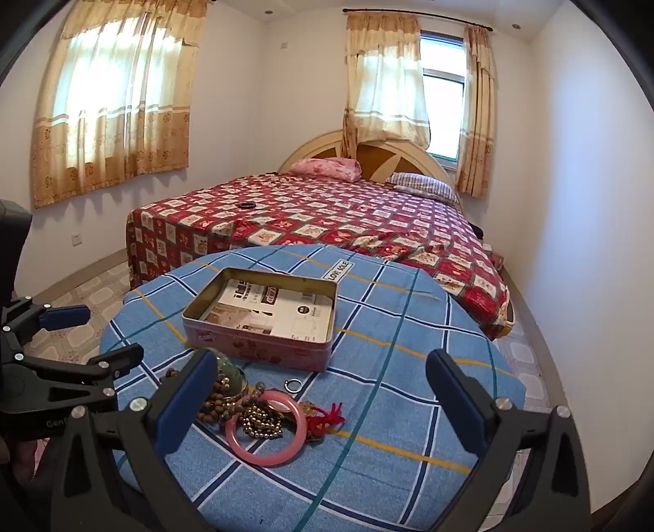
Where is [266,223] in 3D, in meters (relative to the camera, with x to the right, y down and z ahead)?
(-0.169, -0.179, 0.779)

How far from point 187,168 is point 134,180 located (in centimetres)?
58.9

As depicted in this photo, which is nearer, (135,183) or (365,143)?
(135,183)

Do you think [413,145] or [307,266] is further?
[413,145]

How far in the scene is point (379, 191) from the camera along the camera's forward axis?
1790mm

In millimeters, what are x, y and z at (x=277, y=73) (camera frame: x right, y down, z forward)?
(-492, -2411, 2171)

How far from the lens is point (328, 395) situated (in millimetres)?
264

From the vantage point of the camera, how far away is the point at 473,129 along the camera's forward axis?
5.392ft

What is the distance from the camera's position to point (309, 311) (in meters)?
0.400

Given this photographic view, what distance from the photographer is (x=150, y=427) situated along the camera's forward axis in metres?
0.054

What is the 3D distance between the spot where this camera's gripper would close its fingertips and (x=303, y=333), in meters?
0.231

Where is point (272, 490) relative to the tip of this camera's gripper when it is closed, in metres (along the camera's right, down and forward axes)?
(-0.040, 0.139, 0.021)

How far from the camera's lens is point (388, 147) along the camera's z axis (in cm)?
210.1

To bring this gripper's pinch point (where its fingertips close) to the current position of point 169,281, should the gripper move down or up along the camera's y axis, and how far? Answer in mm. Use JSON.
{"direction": "up", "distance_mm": 32}

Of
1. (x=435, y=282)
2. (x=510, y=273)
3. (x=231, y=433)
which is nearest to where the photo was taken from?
(x=231, y=433)

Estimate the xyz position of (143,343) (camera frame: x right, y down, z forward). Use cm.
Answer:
(-24.2, 8.8, 27.5)

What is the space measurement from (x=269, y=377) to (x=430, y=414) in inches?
7.60

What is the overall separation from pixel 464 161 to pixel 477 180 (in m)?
0.210

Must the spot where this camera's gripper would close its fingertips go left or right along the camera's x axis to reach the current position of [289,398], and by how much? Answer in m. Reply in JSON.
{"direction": "left", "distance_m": 0.030}

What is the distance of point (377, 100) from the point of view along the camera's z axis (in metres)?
1.931

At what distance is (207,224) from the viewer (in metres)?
0.786

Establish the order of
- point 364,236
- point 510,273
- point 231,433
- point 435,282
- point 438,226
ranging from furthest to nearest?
point 510,273 → point 438,226 → point 364,236 → point 435,282 → point 231,433

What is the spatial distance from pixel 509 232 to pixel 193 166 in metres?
3.172

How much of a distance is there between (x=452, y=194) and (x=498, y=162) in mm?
694

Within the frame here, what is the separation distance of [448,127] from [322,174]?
1.365 metres

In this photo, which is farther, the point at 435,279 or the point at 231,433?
the point at 435,279

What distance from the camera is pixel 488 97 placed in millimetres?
1418
